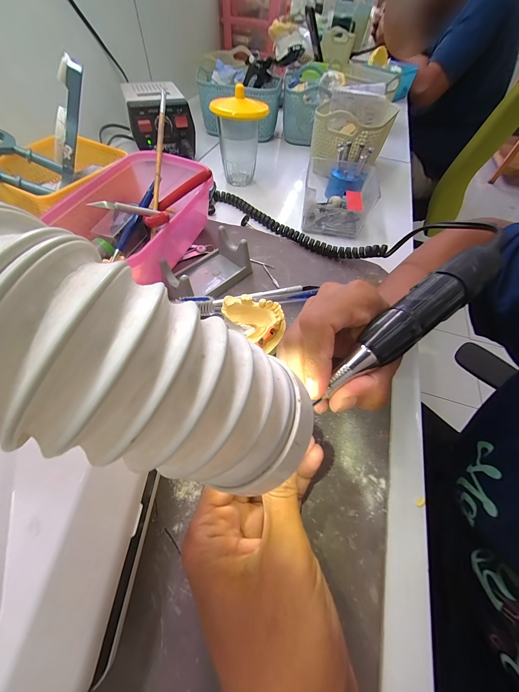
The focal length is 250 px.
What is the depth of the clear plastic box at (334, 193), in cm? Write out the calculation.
Edges: (342, 160), (342, 239)
Actual span ≈ 11.7 cm
Apparent span = 239 - 160 = 79 px
Depth = focal length · actual span / apparent span = 250 · 11.7 / 79 = 37.0 cm
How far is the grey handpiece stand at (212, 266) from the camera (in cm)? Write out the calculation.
Edges: (168, 291), (247, 242)
Actual span ≈ 10.6 cm
Apparent span = √((247 - 168)² + (291 - 242)²) = 93 px
Depth = focal length · actual span / apparent span = 250 · 10.6 / 93 = 28.5 cm
